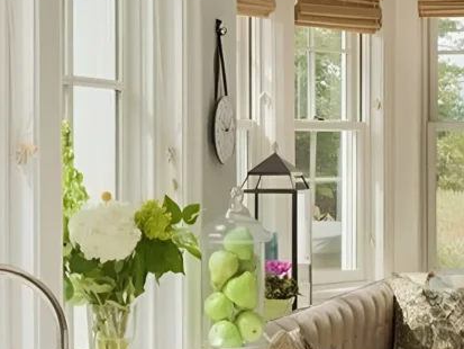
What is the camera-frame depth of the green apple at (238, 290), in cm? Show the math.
Opposite edges: (245, 271), (245, 310)
Actual span across the view ≈ 9.7 cm
Span in pixels = 310 - 271 = 39 px
Focal length ≈ 1490 px
Distance = focal length * actual span / span in pixels = 1490 * 9.7 / 39 = 370.6 cm
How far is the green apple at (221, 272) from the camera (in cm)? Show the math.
Opposite edges: (220, 250), (220, 289)
Actual span across the view ≈ 9.8 cm
Span in pixels = 289 - 250 = 39 px
Distance = focal length * actual span / span in pixels = 1490 * 9.8 / 39 = 374.4 cm
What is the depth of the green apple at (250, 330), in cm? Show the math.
Opposite edges: (247, 310), (247, 345)
Actual span across the view ≈ 8.8 cm
Span in pixels = 345 - 310 = 35 px
Distance = focal length * actual span / span in pixels = 1490 * 8.8 / 35 = 374.6 cm
